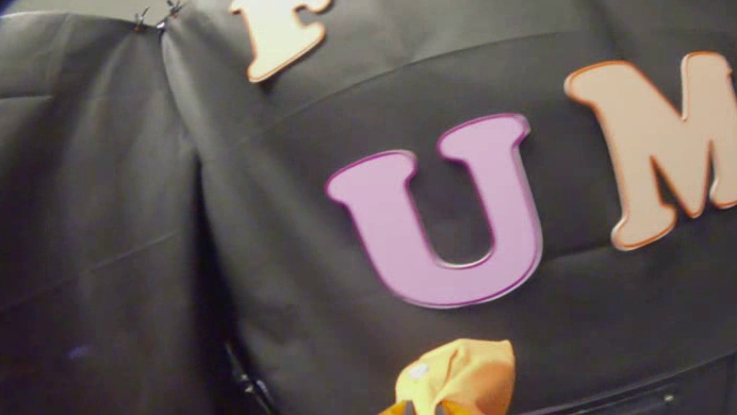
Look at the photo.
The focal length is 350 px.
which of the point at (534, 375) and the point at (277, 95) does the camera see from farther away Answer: The point at (277, 95).
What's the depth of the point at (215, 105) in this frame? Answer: 60.4 centimeters.
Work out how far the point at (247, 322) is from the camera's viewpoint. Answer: 59.4 centimeters.
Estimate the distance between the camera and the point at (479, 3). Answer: 44.2 centimeters.
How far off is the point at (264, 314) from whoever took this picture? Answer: 58.8 centimeters.
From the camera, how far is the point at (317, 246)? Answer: 55.8 centimeters.
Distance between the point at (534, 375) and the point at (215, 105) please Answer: 80.1 centimeters.
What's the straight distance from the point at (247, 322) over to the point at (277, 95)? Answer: 46.7 centimeters.
